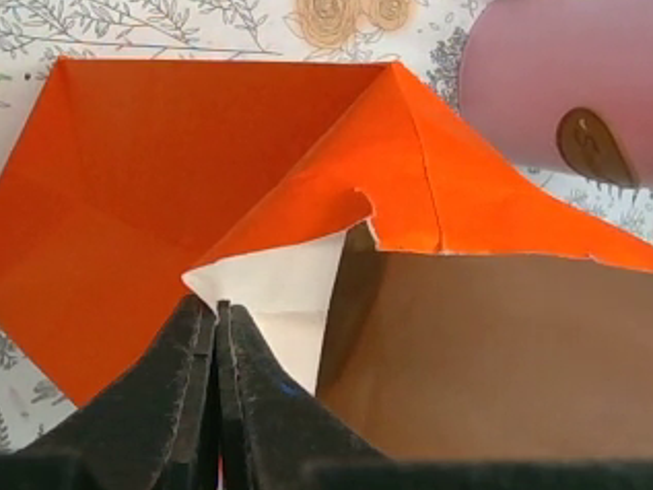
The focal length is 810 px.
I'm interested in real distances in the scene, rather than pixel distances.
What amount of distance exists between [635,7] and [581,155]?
0.076m

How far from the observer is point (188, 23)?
368mm

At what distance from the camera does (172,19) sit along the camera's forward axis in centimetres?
36.2

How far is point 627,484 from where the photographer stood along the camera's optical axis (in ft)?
0.112

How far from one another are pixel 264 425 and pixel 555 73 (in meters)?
0.382

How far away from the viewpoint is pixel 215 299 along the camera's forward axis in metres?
0.141

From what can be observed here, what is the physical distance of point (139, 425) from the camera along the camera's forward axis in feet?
0.279

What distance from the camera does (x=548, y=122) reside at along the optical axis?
1.440ft

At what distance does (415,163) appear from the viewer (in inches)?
5.91

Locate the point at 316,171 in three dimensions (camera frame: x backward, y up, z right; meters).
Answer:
(-0.146, 0.013, -0.002)

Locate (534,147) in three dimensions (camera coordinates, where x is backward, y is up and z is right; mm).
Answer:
(-456, 54, 112)

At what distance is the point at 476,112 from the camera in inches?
18.69

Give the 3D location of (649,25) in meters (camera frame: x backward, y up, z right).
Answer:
(-0.399, 0.104, 0.151)

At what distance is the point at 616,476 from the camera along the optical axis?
0.113ft
